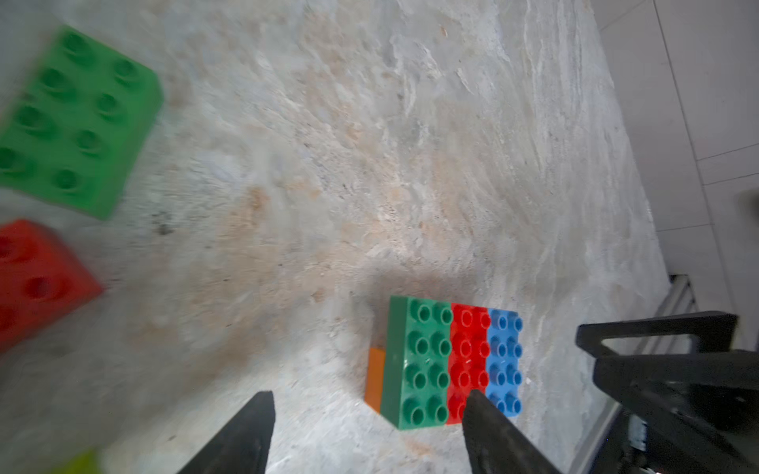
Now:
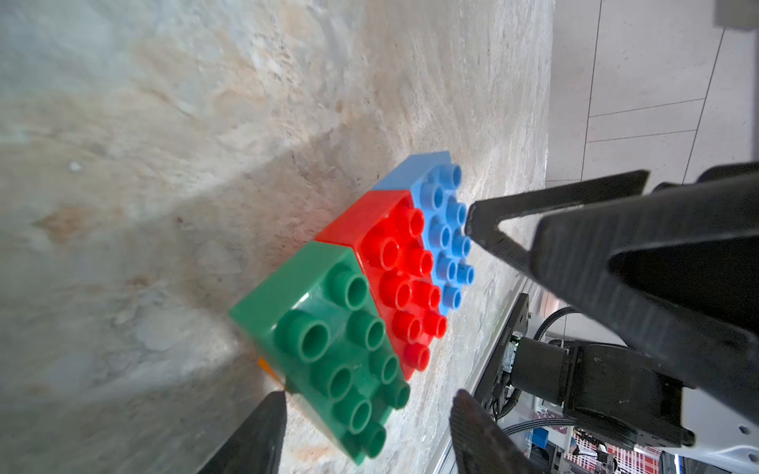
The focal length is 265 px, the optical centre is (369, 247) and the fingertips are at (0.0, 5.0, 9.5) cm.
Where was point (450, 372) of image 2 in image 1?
[547, 428]
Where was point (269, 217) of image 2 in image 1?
[387, 288]
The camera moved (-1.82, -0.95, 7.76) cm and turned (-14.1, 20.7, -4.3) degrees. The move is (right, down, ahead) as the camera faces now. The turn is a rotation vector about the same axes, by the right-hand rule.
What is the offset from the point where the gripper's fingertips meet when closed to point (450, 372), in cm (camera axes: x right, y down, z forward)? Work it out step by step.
In image 1: (547, 428)
Lens distortion: small, but non-square pixels can throw off triangulation
Depth by eye ≈ 22.7 cm
Right of the camera ≈ 6.9 cm
Down from the camera ≈ 10.0 cm
From the fingertips = (right, down, depth) - fingertips = (6.9, 10.0, 22.7) - (0.0, 5.0, 9.5) = (6.9, 5.0, 13.2) cm
Is that point where the fingertips would close? no
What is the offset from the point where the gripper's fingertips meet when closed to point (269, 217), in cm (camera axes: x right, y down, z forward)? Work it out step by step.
In image 1: (387, 288)
Lens distortion: small
Without the rotation = (387, 288) rotated by (14.1, -20.7, 4.3) degrees = (288, 220)
Parallax in x = 288 - 269 = 19 px
Pixels from centre = 288 - 369 = -81 px
Depth = (focal length · move right - pixels from centre · move ahead) / parallax = (265 · (-1.82) - (-81) · 7.76) / 19 = (-482.3 - (-628.56)) / 19 = 146.26 / 19 = 7.7 cm
Right of the camera = (x - centre x) · depth / focal length = (269 - 369) · 7.7 / 265 = -2.9 cm
Down from the camera = (y - centre y) · depth / focal length = (217 - 247) · 7.7 / 265 = -0.9 cm
From the fingertips = (right, down, depth) - fingertips = (-2.9, -0.9, 7.7) - (0.0, 5.0, 9.5) = (-2.9, -5.9, -1.8) cm
Is that point where the fingertips would close? no
